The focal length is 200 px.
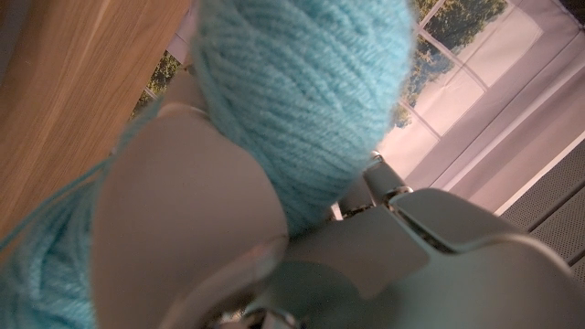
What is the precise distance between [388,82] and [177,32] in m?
0.647

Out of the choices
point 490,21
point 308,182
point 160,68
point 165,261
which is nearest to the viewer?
point 165,261

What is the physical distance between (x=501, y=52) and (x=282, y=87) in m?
0.629

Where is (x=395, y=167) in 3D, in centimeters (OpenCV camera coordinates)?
(26.8, -0.4, 50.8)

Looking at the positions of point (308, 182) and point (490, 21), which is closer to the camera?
point (308, 182)

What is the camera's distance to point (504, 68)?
445 mm

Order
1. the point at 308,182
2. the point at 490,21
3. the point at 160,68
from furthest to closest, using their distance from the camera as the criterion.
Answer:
the point at 160,68 > the point at 490,21 > the point at 308,182

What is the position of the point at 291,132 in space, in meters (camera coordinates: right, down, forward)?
(0.001, -0.012, 0.071)

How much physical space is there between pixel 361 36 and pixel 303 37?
20mm

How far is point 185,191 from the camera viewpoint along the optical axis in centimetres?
6.2

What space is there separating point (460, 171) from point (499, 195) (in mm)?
103

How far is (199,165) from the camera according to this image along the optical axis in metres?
0.066

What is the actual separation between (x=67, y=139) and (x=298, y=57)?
0.672 m

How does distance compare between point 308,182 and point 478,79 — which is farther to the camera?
point 478,79

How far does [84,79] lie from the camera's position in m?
0.431

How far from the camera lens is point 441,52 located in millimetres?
456

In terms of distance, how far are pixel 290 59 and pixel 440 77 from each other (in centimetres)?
54.9

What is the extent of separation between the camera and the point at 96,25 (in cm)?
38.8

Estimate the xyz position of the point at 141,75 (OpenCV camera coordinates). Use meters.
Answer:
(-0.390, -0.229, 0.540)

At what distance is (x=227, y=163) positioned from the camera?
6.8cm

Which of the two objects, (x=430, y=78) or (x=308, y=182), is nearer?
(x=308, y=182)

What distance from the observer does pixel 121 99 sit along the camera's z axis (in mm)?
535

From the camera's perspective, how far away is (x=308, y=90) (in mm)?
70
